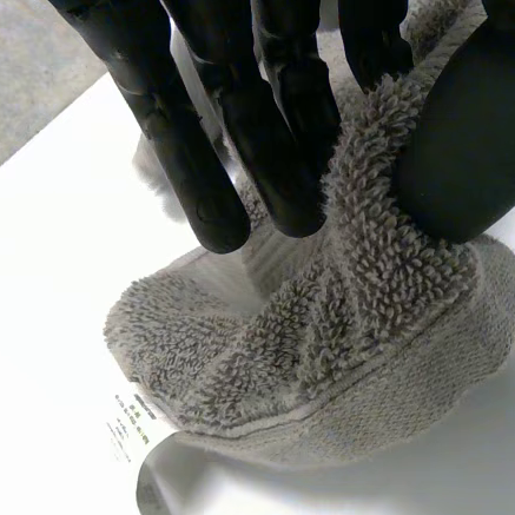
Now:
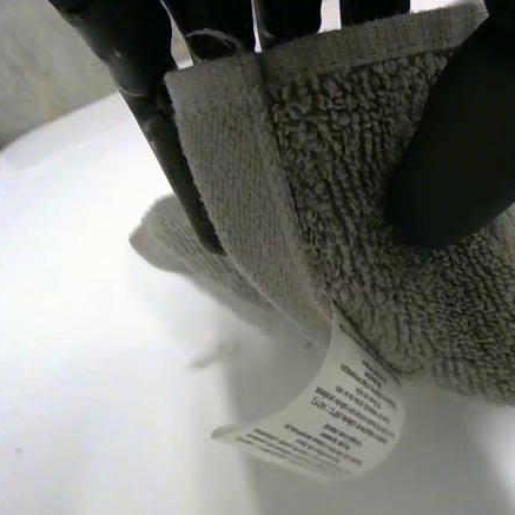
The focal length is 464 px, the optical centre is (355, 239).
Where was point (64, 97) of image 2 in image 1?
out of view
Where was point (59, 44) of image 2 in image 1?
out of view
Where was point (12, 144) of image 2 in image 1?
out of view
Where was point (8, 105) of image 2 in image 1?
out of view
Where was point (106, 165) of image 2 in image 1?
out of view
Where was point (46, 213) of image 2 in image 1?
out of view
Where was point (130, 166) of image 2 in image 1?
out of view
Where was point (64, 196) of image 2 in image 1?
out of view
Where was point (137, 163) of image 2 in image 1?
out of view
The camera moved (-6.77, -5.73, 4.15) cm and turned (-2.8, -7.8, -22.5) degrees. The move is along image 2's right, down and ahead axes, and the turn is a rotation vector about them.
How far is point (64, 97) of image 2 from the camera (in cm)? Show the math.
Match in image 1: out of view, so can't triangulate
Estimated depth ≈ 64.3 cm
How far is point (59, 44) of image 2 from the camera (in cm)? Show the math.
Match in image 1: out of view, so can't triangulate
Estimated depth ≈ 60.9 cm
